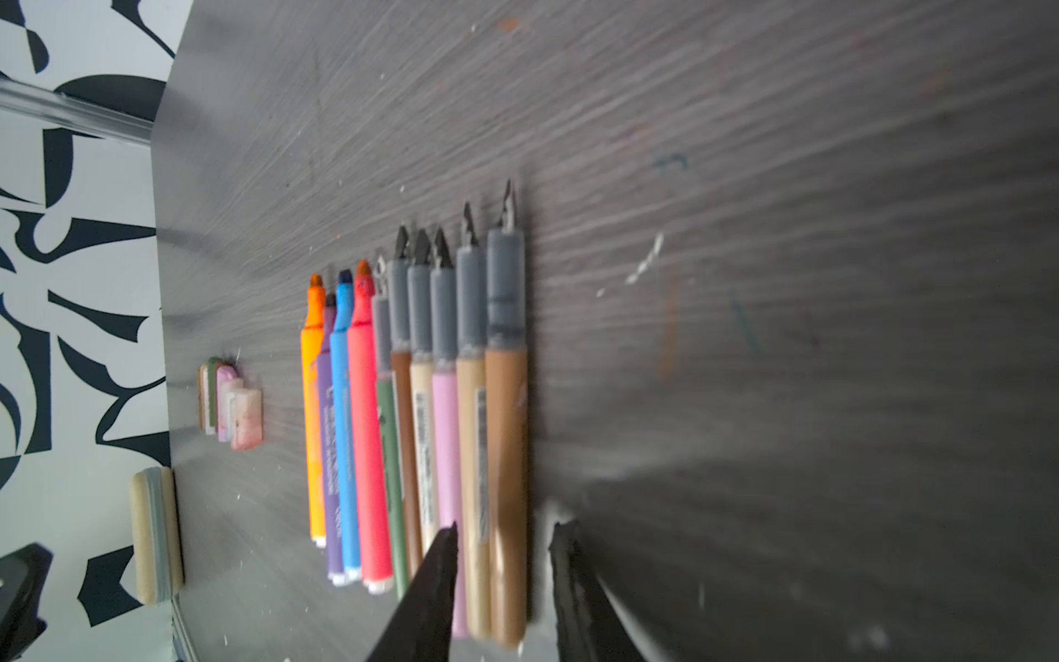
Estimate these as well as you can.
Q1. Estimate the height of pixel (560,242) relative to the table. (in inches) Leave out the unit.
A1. 0.0

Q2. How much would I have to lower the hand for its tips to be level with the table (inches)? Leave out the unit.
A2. 0.6

